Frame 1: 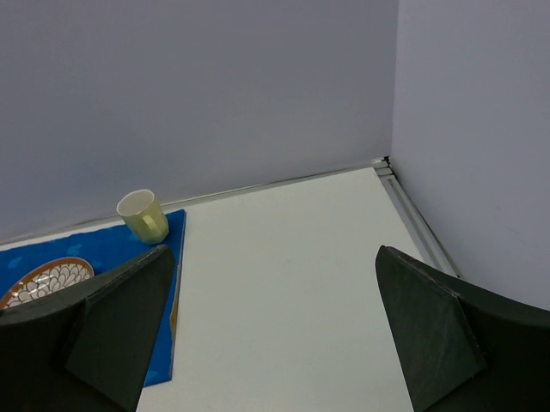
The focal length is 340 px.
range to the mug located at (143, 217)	69.8 centimeters
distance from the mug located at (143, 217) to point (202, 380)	33.9 centimeters
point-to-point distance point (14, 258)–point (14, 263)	1.6 centimeters
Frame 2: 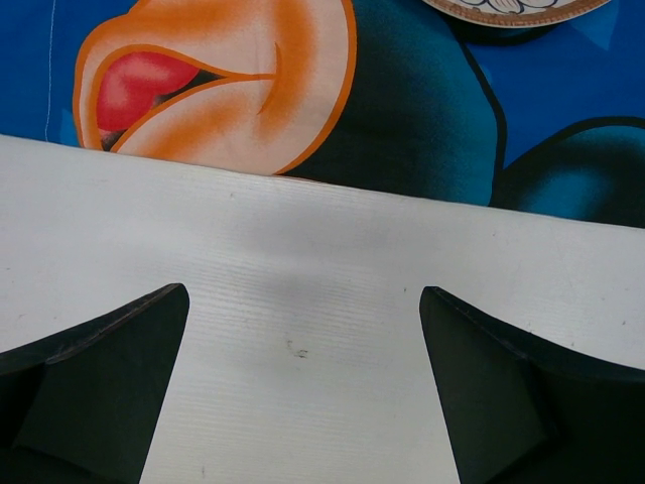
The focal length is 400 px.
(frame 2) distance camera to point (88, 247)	26.4 centimeters
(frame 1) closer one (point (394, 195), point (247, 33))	point (247, 33)
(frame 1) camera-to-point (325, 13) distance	61.9 centimeters
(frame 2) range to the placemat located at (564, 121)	25.0 centimeters
